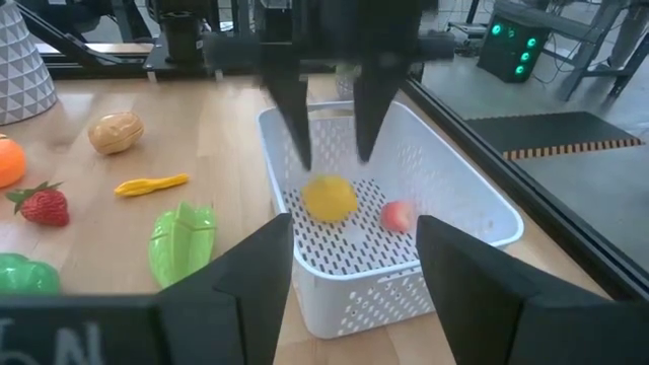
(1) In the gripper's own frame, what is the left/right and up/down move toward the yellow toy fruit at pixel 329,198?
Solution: Left 5 millimetres and down 63 millimetres.
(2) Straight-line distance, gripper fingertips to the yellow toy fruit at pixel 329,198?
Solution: 188 millimetres.
